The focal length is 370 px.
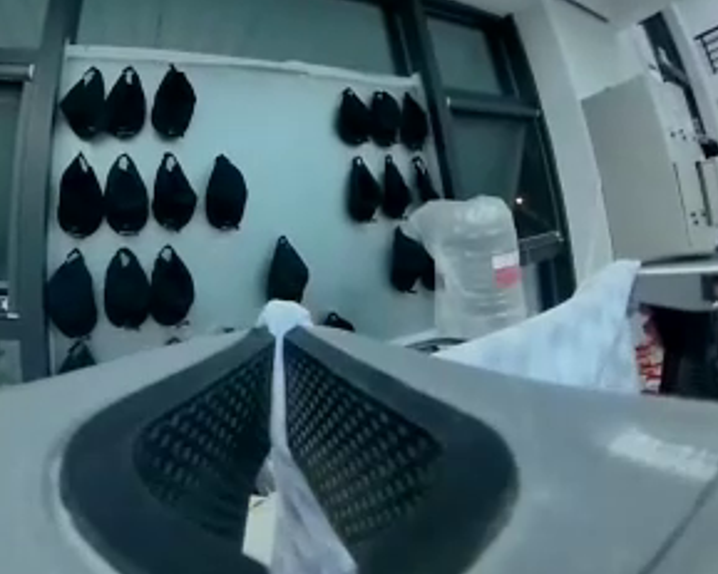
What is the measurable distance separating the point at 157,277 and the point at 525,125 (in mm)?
2239

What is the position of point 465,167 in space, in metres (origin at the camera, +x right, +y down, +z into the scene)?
(0.588, -0.603, 1.954)

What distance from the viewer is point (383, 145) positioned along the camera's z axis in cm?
161.7

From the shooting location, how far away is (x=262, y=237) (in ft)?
4.446

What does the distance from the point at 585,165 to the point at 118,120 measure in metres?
2.407

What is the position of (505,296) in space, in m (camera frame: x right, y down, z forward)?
(0.431, 0.043, 1.154)

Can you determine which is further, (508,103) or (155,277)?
(508,103)

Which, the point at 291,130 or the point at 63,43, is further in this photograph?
the point at 291,130

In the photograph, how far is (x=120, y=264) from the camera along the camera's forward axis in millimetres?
1073

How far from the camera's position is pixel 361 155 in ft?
5.127

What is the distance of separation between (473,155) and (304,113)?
3.367 ft

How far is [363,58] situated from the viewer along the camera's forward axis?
65.45 inches

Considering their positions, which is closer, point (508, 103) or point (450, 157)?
point (450, 157)

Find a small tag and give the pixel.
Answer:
(259,525)

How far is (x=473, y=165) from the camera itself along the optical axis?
1.991m

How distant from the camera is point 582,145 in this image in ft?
6.671

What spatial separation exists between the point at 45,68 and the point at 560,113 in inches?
104.00

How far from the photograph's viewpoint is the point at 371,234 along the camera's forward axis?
161.2 cm
